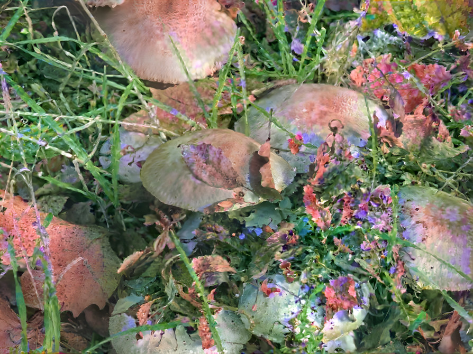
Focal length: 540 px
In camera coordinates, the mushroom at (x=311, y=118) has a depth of 321 millimetres.
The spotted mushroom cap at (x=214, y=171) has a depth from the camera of 290 millimetres.
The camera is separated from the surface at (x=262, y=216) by 305 millimetres.
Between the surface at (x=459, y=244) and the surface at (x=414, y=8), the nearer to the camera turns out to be the surface at (x=459, y=244).
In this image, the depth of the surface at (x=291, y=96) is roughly 335 millimetres.
